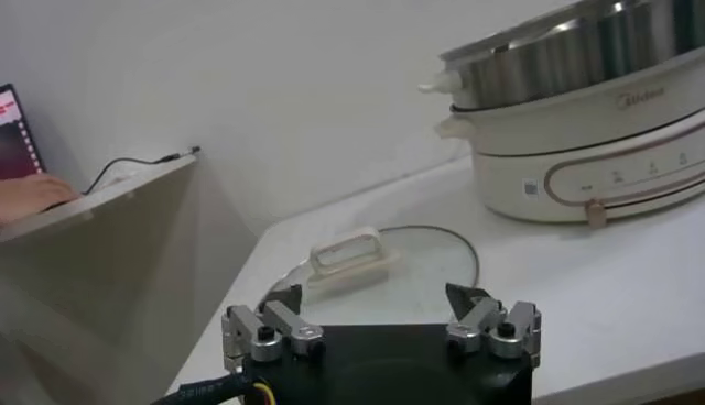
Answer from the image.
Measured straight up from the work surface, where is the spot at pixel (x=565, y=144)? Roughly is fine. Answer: 0.10 m
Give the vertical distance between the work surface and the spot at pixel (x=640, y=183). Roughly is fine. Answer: 0.04 m
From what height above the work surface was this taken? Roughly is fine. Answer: 0.22 m
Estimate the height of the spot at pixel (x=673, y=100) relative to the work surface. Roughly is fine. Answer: 0.11 m
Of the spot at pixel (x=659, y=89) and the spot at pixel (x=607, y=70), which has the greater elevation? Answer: the spot at pixel (x=607, y=70)
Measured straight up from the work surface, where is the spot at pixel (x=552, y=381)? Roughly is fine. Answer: 0.00 m
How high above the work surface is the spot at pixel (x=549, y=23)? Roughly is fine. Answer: 0.21 m
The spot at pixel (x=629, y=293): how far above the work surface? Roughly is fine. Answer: 0.00 m
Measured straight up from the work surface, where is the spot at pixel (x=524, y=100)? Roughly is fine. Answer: 0.15 m
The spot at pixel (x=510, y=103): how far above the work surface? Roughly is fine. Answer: 0.15 m
